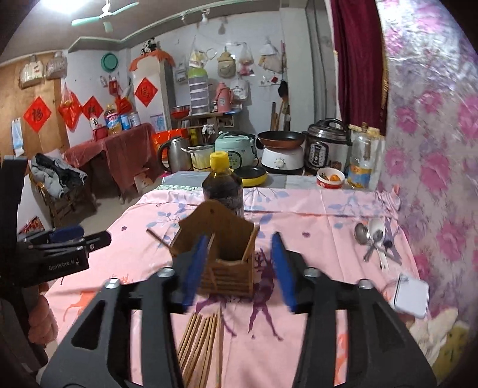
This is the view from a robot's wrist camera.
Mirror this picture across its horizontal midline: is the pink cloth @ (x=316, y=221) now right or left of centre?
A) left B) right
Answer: B
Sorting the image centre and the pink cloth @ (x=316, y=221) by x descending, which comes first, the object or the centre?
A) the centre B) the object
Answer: B
